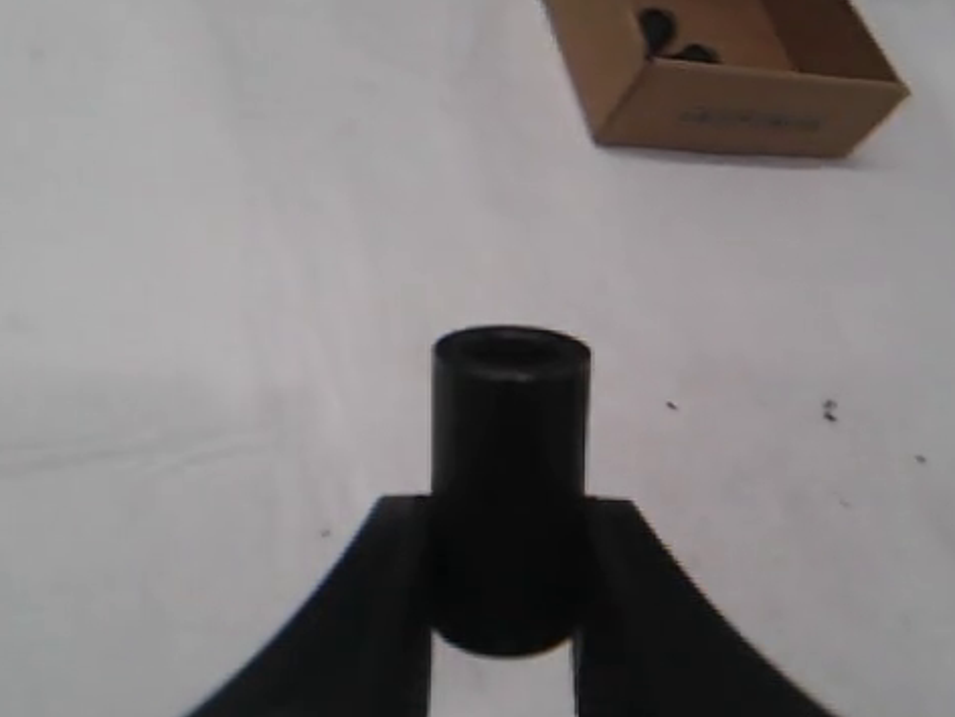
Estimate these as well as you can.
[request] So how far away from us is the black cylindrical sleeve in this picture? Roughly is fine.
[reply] About 11 cm
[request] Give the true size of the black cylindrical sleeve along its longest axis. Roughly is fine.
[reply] About 4 cm
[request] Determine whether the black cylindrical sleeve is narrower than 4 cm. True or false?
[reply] True
